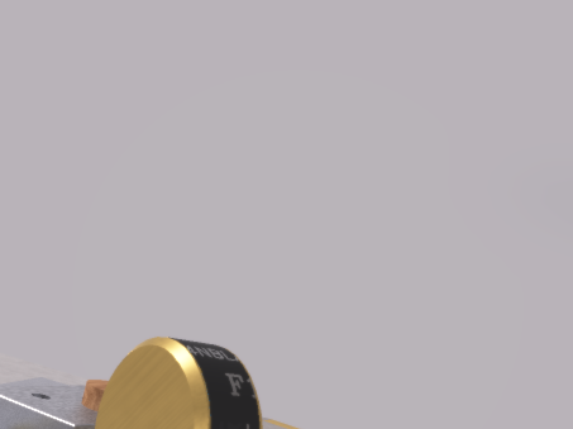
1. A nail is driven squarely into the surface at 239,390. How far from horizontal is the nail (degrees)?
45°
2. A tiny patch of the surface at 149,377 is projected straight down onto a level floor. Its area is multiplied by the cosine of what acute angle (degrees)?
90°
